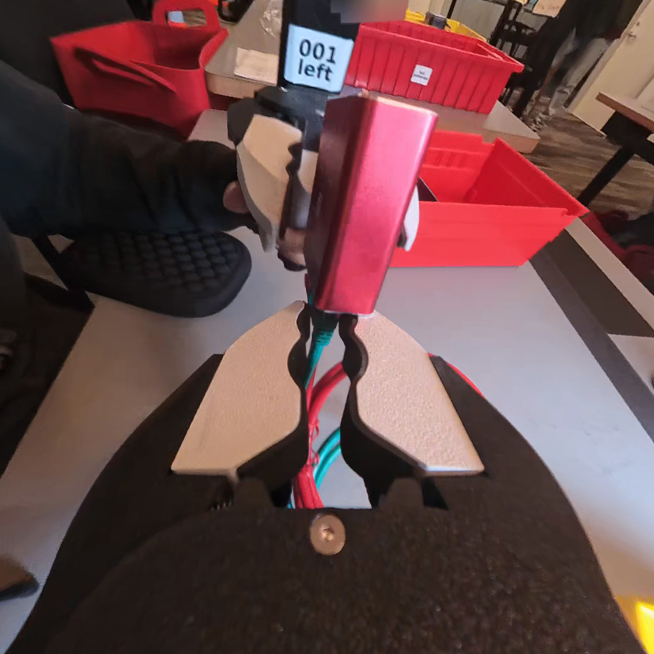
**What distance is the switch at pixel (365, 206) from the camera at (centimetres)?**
8.7 centimetres.

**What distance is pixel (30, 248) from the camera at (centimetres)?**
32.1 centimetres.

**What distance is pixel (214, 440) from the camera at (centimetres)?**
6.9 centimetres.

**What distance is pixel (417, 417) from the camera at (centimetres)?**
7.4 centimetres.

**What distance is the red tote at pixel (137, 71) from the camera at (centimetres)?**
53.7 centimetres.

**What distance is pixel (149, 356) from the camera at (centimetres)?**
26.8 centimetres.

